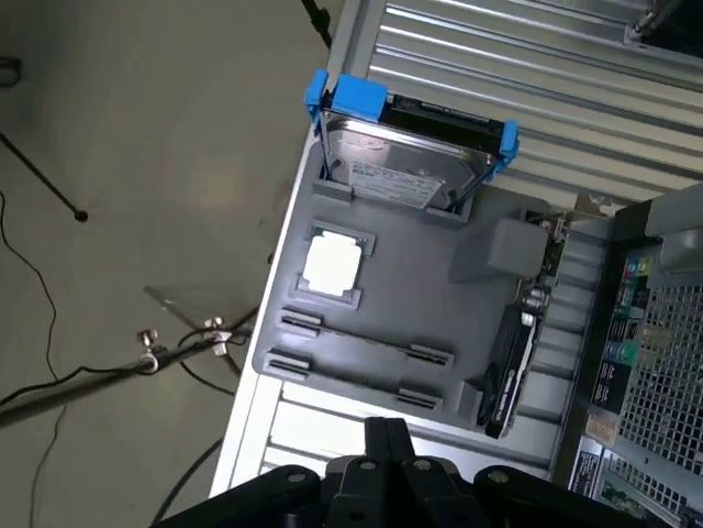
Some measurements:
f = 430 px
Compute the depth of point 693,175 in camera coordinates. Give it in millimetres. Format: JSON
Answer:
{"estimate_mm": 378}
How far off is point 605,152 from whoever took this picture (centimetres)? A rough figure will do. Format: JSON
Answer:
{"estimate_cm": 38}
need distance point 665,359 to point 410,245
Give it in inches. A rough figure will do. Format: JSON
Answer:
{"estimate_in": 8}
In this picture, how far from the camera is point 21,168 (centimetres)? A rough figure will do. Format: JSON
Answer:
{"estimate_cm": 126}
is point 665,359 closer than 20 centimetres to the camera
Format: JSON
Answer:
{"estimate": false}
